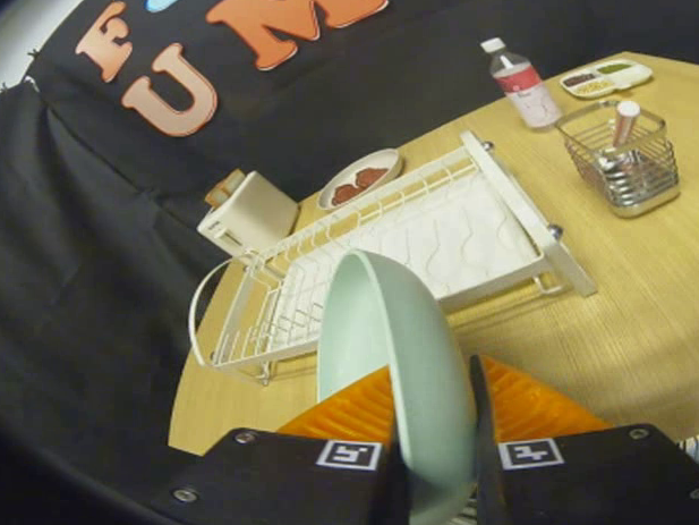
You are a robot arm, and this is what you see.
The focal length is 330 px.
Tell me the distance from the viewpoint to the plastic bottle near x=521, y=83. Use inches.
15.2 in

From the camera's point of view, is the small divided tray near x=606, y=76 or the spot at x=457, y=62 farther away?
the spot at x=457, y=62

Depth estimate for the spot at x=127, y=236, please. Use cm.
86.9 cm

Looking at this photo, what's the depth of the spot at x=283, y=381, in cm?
42.2 cm

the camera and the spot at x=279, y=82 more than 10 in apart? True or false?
true

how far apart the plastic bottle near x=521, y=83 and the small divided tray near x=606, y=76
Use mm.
212 mm

